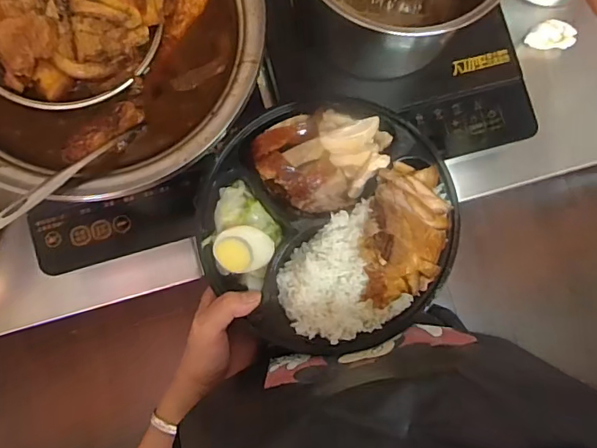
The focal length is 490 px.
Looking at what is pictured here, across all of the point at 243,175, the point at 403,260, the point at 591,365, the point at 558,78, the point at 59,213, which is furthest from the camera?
the point at 591,365

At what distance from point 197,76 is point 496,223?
4.450 feet

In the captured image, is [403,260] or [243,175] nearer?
[403,260]

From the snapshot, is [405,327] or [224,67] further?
[224,67]

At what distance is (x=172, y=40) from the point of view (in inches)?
17.64

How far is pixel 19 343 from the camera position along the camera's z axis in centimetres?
139.9

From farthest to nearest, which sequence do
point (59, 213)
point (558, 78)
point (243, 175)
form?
1. point (558, 78)
2. point (59, 213)
3. point (243, 175)

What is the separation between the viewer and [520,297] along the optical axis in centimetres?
155.3

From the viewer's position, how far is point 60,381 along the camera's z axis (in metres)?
1.440

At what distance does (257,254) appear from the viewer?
39.3 centimetres

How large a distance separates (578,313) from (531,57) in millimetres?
1105

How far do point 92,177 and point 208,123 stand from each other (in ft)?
0.360

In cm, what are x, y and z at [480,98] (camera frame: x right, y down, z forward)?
(21.6, -14.9, 58.1)

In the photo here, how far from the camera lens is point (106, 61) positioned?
441 millimetres

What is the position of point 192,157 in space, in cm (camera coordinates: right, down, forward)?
(-9.0, -5.6, 41.6)

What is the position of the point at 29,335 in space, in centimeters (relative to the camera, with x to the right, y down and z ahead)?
(-77.0, 32.0, 140.1)

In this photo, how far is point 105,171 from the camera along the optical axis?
0.428 metres

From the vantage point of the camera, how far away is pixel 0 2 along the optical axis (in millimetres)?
418

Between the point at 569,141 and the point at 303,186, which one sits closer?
the point at 303,186

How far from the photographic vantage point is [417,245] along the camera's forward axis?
0.379 m

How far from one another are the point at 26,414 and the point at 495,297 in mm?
1475

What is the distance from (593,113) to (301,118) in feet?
3.846

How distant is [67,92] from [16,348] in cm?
123.4
